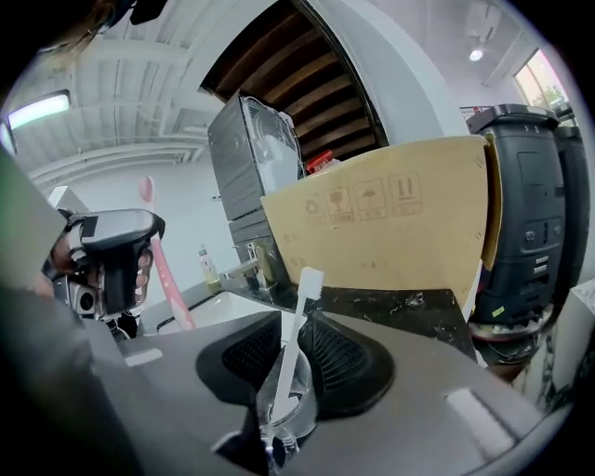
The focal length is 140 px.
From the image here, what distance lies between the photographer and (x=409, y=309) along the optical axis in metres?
0.208

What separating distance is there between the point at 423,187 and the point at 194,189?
2870 millimetres

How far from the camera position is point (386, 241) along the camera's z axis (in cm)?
24.3

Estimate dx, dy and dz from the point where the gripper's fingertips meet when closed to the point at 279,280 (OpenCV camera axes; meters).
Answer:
(-0.058, 0.088, 0.385)

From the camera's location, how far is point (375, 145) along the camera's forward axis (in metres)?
1.575

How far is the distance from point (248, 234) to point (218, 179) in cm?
53.0

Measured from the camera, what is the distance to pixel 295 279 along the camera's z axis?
456 mm

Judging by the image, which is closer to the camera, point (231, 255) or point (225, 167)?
point (225, 167)

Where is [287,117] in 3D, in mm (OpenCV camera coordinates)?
(-87, -1104, 1018)

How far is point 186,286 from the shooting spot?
1871 mm

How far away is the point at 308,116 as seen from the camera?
4.647ft

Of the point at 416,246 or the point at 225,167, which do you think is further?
the point at 225,167

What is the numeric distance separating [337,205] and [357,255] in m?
0.115

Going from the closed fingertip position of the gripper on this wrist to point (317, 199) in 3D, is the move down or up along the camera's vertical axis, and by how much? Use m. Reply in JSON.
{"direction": "up", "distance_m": 0.141}

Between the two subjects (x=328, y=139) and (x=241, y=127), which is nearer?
(x=241, y=127)

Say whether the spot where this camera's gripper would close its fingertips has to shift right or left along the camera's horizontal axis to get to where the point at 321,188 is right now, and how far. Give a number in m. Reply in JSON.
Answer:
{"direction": "right", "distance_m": 0.055}

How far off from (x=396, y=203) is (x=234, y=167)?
96.0 centimetres

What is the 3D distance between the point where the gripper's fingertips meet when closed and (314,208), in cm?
23.5

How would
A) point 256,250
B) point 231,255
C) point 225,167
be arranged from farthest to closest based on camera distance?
point 231,255 → point 225,167 → point 256,250

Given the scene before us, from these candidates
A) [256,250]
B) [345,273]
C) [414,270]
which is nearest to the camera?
[414,270]

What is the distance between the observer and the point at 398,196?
20.1 centimetres

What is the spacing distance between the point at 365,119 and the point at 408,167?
187.6 centimetres

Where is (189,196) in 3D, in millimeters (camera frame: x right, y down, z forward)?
(-1843, -757, 1991)

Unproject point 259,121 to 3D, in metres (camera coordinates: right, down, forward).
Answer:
(-0.251, -0.800, 0.756)

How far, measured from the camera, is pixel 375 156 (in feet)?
0.639

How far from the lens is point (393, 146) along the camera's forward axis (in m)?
0.173

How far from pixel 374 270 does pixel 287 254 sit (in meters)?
0.245
